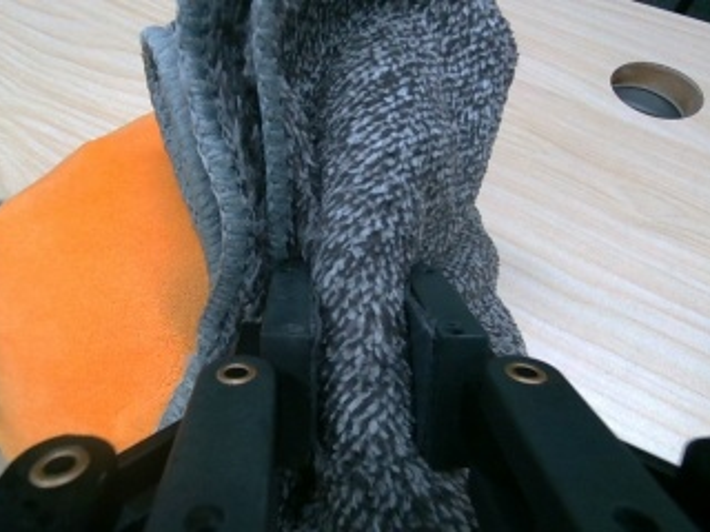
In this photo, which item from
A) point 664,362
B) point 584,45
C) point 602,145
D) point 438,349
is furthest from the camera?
point 584,45

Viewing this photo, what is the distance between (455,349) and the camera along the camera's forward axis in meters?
0.074

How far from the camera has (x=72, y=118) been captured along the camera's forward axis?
0.257 metres

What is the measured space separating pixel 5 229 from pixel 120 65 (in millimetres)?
199

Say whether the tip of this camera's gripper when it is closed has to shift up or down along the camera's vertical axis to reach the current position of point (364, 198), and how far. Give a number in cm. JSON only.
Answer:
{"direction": "up", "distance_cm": 1.8}

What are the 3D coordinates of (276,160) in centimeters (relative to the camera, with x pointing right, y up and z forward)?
(-1.5, 1.9, 8.7)

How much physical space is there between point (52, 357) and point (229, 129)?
0.079 metres

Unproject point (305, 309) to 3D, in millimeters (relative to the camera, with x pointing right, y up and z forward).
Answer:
(-8, -7, 77)

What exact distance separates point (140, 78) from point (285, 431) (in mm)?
273

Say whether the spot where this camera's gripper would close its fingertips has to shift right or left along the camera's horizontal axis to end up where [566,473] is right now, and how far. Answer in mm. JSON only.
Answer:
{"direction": "right", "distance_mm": 24}

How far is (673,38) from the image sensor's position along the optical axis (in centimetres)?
32.5

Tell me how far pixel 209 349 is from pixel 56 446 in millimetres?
38

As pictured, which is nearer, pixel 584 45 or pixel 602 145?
pixel 602 145

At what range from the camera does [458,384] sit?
0.247 ft

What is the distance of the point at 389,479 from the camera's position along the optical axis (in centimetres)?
7.3

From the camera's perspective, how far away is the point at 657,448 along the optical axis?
19.1 centimetres

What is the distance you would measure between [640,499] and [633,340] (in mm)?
185

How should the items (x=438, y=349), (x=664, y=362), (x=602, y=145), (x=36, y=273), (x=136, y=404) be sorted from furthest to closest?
(x=602, y=145)
(x=664, y=362)
(x=36, y=273)
(x=136, y=404)
(x=438, y=349)

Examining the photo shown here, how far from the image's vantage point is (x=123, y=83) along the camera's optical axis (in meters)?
0.273

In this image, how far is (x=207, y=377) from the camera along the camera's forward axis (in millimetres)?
66

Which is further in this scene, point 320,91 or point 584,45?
point 584,45

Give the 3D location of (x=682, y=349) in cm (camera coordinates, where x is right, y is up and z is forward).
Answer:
(13.5, -3.4, 21.2)

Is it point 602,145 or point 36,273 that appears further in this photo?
point 602,145

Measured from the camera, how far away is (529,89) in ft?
0.954

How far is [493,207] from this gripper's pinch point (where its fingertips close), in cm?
15.2

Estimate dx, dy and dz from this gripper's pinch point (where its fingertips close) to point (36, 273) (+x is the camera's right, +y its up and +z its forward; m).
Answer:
(-0.083, 0.004, 0.007)
